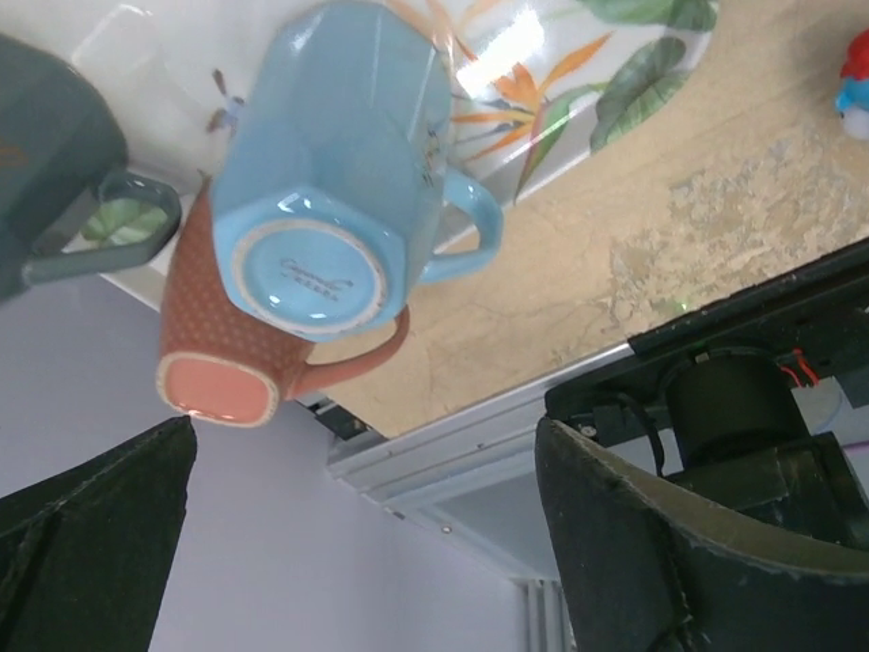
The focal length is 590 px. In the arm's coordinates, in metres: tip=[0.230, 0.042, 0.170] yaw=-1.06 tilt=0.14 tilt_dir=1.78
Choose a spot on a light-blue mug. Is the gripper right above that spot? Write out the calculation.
Light-blue mug: at (334, 177)
Where the gripper would land: (390, 303)
Error right in the picture ≈ -0.017 m
Error up in the picture ≈ 0.038 m
Picture right, in the arm's axes = (cos(yaw), sin(yaw)) = (cos(-1.06), sin(-1.06)) = (0.489, -0.872)
Picture up, in the arm's axes = (-sin(yaw), cos(yaw)) = (0.872, 0.489)
Move = error right * picture right + error up * picture up = -0.017 * (0.489, -0.872) + 0.038 * (0.872, 0.489) = (0.025, 0.033) m
Target = tip + move = (0.230, 0.042) + (0.025, 0.033) = (0.255, 0.075) m
Distance to move = sqrt(0.025^2 + 0.033^2) = 0.041 m
Lined up (within 0.02 m)? 0.041 >= 0.02, so no
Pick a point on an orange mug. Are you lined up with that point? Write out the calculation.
Orange mug: at (232, 340)
Where the gripper would land: (390, 303)
Error right in the picture ≈ -0.063 m
Error up in the picture ≈ -0.044 m
Picture right, in the arm's axes = (cos(yaw), sin(yaw)) = (cos(-1.06), sin(-1.06)) = (0.489, -0.872)
Picture up, in the arm's axes = (-sin(yaw), cos(yaw)) = (0.872, 0.489)
Move = error right * picture right + error up * picture up = -0.063 * (0.489, -0.872) + (-0.044) * (0.872, 0.489) = (-0.069, 0.033) m
Target = tip + move = (0.230, 0.042) + (-0.069, 0.033) = (0.161, 0.075) m
Distance to move = sqrt((-0.069)^2 + 0.033^2) = 0.076 m
Lined up (within 0.02 m)? 0.076 >= 0.02, so no
